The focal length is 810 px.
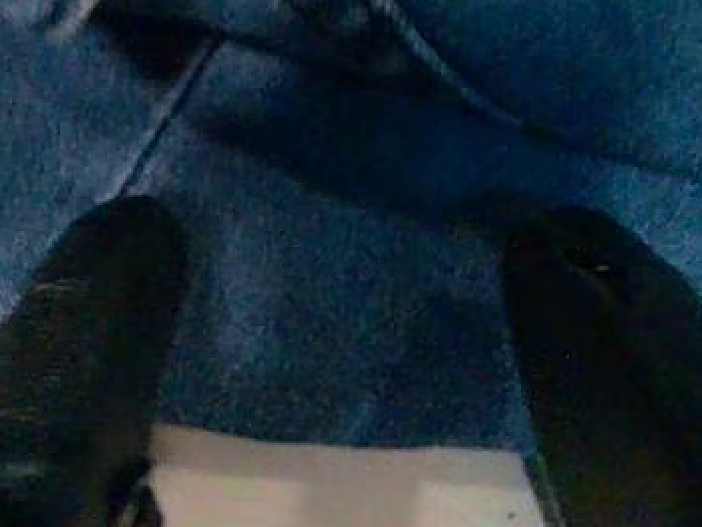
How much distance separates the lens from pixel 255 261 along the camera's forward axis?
0.11 metres

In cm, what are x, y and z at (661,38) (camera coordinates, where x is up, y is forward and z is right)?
(2.6, 9.5, 3.6)

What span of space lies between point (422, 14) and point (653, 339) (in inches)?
1.65

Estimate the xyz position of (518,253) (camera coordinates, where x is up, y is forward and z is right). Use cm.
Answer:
(0.1, 10.1, 2.0)

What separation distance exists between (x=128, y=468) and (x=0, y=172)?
48 millimetres

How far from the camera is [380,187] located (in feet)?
0.36

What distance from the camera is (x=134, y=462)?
77 mm

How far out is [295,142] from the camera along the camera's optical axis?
10.7 cm

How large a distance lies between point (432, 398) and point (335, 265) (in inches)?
0.89

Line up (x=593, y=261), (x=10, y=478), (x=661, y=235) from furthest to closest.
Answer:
(x=661, y=235), (x=593, y=261), (x=10, y=478)

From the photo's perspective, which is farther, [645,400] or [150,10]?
[150,10]

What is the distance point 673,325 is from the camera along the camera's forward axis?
0.07 metres

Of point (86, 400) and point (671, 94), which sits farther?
point (671, 94)

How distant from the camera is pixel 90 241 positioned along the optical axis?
0.09 meters

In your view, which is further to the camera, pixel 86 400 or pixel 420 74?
pixel 420 74

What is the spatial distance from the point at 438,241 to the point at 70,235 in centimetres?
4.8

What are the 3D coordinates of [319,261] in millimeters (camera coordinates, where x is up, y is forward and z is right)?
(0, 110, -4)

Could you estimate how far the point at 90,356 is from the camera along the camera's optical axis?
6.6 cm

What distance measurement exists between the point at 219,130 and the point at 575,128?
0.147 feet

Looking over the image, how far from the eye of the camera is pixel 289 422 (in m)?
0.11

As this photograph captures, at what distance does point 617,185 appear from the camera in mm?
108

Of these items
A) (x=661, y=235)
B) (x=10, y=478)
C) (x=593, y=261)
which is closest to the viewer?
(x=10, y=478)
